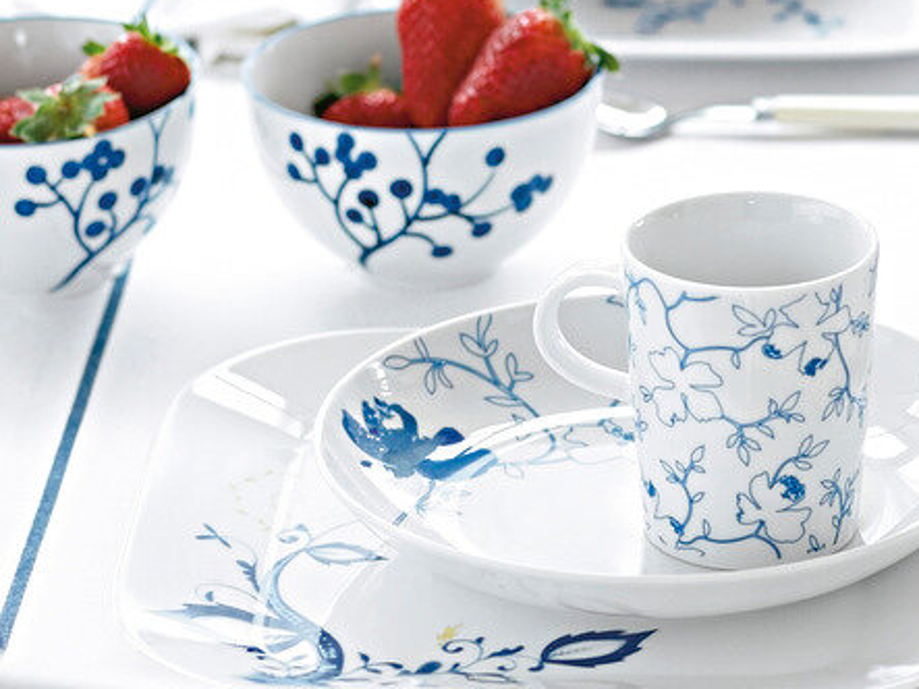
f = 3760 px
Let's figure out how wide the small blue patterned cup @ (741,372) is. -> About 0.09m.
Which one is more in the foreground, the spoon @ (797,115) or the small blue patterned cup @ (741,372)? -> The small blue patterned cup.
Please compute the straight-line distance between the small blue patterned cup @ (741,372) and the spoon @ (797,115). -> About 0.39m.
